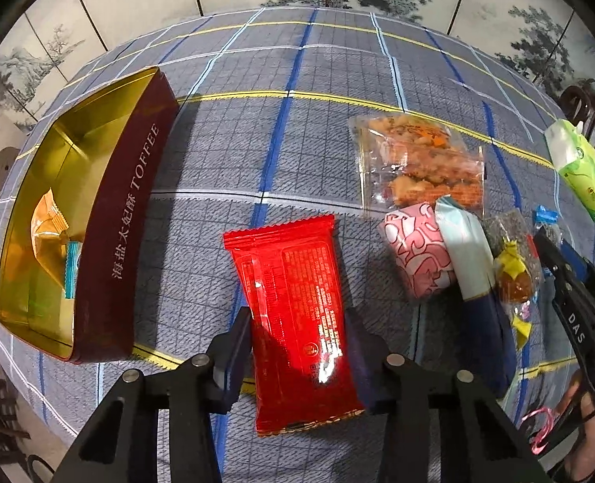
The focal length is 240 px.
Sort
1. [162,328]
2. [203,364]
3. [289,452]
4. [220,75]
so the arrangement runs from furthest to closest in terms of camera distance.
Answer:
1. [220,75]
2. [162,328]
3. [289,452]
4. [203,364]

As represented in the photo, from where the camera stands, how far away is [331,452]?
0.323 ft

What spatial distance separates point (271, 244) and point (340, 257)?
41mm

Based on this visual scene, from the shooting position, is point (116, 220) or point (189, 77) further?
point (189, 77)

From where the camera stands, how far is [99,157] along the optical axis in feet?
0.588

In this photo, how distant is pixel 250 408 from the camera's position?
10.8cm

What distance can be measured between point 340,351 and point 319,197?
92mm

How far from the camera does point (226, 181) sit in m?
0.158

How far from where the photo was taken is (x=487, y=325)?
0.295ft

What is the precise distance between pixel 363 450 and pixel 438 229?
0.134 metres

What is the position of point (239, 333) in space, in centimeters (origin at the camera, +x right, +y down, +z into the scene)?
(-2.4, 3.8, 9.3)

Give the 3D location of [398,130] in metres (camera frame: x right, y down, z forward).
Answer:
(0.070, -0.079, 0.147)

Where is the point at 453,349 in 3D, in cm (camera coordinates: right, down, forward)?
(9.7, 6.6, 11.6)

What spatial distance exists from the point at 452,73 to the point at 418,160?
242 mm

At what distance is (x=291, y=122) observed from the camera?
0.575ft

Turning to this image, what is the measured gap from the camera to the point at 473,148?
6.64 inches

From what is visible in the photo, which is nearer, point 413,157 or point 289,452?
point 289,452

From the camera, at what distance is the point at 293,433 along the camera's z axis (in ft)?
0.340

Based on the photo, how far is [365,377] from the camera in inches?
2.78

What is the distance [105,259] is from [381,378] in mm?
148

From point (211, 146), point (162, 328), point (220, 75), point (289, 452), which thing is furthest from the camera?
point (220, 75)

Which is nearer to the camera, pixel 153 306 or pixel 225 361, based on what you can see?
pixel 225 361
